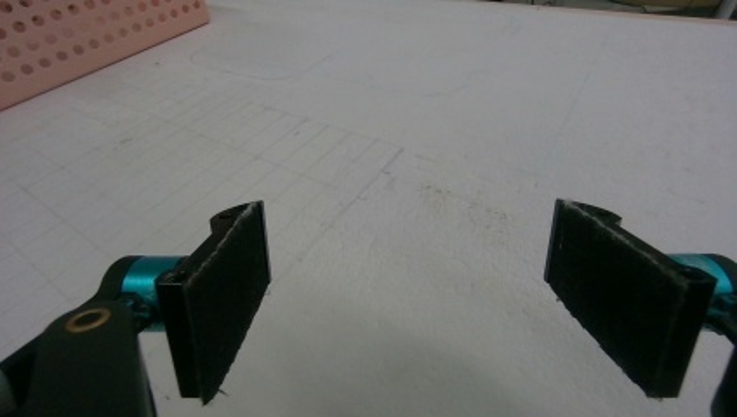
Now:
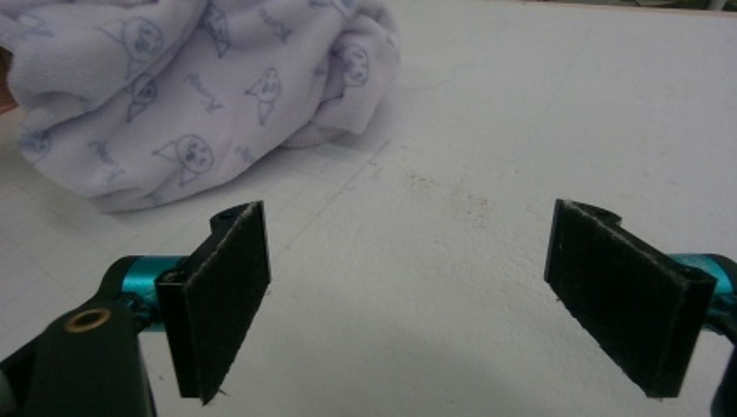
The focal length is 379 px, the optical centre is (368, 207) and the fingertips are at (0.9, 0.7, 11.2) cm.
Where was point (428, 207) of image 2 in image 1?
[445, 220]
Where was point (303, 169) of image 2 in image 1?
[314, 177]
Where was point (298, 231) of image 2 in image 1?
[310, 243]
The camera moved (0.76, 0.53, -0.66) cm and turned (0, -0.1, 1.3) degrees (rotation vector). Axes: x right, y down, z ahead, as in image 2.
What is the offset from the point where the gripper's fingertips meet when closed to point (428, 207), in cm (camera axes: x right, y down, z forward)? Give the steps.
In image 1: (445, 220)
Lens distortion: small
Corrected for the turn = (445, 220) rotated by (0, 0.1, -1.3) degrees = (446, 218)
Disparity in x = 446 - 428 = 18 px
Pixels from centre = 446 - 368 = 78 px
Depth = (focal length * move right - pixels from centre * move ahead) / disparity = (379 * 0.76 - 78 * (-0.66)) / 18 = (288.04 - (-51.48)) / 18 = 339.52 / 18 = 18.9 cm
Right of the camera = (x - centre x) * depth / focal length = (428 - 368) * 18.9 / 379 = 3.0 cm
Down from the camera = (y - centre y) * depth / focal length = (207 - 207) * 18.9 / 379 = 0.0 cm
Offset = (right, down, depth) - fingertips = (3.0, 0.0, 18.9) - (0.9, 0.7, 11.2) = (2.1, -0.7, 7.7) cm
Is that point where the fingertips would close? no
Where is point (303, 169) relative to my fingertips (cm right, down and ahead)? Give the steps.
In image 1: (314, 177)
Lens distortion: small
Corrected for the turn = (314, 177) rotated by (0, 0.1, -1.3) degrees = (314, 178)
Disparity in x = 314 - 303 = 11 px
Pixels from centre = 314 - 368 = -54 px
Depth = (focal length * move right - pixels from centre * move ahead) / disparity = (379 * 0.76 - (-54) * (-0.66)) / 11 = (288.04 - 35.64) / 11 = 252.4 / 11 = 22.9 cm
Right of the camera = (x - centre x) * depth / focal length = (303 - 368) * 22.9 / 379 = -3.9 cm
Down from the camera = (y - centre y) * depth / focal length = (169 - 207) * 22.9 / 379 = -2.3 cm
Offset = (right, down, depth) - fingertips = (-3.9, -2.3, 22.9) - (0.9, 0.7, 11.2) = (-4.8, -3.0, 11.7) cm
Is that point where the fingertips would close? no
